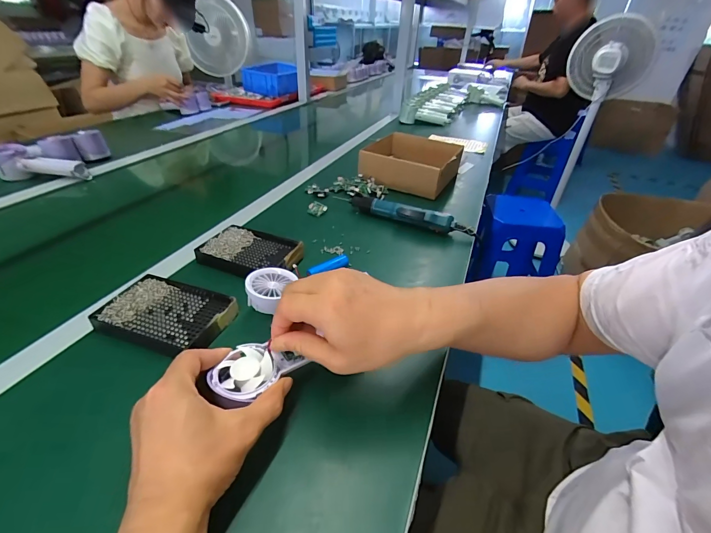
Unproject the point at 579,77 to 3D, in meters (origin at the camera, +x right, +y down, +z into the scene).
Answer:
(1.048, -0.885, 1.565)

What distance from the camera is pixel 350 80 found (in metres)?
2.096

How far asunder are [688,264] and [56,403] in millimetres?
558

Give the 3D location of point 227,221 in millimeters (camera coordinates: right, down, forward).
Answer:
(-236, -83, 618)

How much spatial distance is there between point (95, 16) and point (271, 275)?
1366 millimetres

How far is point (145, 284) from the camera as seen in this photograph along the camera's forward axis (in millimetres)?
432

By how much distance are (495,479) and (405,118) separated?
1204 mm

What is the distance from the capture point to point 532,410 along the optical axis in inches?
22.41

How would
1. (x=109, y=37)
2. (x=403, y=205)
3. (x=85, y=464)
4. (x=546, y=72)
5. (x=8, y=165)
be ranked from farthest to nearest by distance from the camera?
(x=546, y=72) > (x=109, y=37) > (x=8, y=165) > (x=403, y=205) > (x=85, y=464)

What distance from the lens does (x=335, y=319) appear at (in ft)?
0.863

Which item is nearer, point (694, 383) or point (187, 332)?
point (694, 383)

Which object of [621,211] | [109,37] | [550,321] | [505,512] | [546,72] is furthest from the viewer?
[546,72]

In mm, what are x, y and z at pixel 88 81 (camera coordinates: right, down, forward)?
(-941, -651, 1180)

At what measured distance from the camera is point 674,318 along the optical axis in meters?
0.269

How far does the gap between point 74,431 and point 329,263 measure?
0.329 meters

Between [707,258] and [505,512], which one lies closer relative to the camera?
[707,258]

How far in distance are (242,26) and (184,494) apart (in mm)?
2050

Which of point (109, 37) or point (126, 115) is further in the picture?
point (126, 115)

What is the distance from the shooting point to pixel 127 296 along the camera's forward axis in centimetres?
41.3

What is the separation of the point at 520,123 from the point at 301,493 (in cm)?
275.4

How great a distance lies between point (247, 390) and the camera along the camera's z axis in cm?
29.4

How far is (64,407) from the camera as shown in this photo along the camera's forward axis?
1.005 ft

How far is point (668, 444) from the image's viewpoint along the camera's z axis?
0.924 ft
